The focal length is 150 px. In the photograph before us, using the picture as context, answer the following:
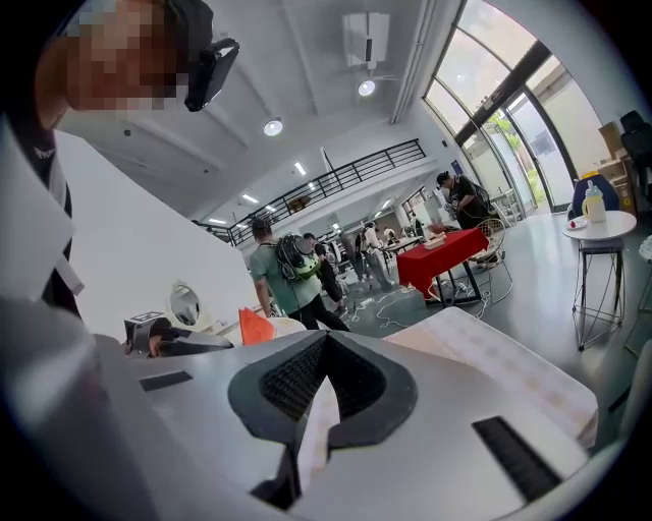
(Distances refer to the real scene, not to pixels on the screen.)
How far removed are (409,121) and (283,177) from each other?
5.548 metres

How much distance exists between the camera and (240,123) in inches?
143.81

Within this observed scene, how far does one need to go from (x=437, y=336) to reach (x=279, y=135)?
653.4 centimetres

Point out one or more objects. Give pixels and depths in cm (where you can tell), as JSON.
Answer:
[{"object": "small round white table", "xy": [605, 231]}, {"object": "red-clothed table", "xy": [444, 258], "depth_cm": 113.7}, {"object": "watermelon", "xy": [255, 327]}]

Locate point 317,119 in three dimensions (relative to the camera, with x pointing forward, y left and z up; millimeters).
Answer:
(4366, 371, 4741)

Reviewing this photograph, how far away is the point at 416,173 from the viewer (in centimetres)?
407.2

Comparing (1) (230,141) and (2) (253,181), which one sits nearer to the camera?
(1) (230,141)

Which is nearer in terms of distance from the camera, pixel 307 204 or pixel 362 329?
pixel 362 329

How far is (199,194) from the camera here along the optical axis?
208.66 inches

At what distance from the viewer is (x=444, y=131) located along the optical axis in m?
2.906

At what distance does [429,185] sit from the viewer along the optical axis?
4.741 metres

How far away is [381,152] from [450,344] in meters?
5.527

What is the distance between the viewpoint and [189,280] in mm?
1795

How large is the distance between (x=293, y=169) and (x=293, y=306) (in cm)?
658.5

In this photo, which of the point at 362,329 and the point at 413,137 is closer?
the point at 362,329

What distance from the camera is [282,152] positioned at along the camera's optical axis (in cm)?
487.0

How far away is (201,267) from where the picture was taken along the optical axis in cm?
209.4

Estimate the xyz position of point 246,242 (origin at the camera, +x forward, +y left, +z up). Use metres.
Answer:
(5.117, 2.920, 0.437)
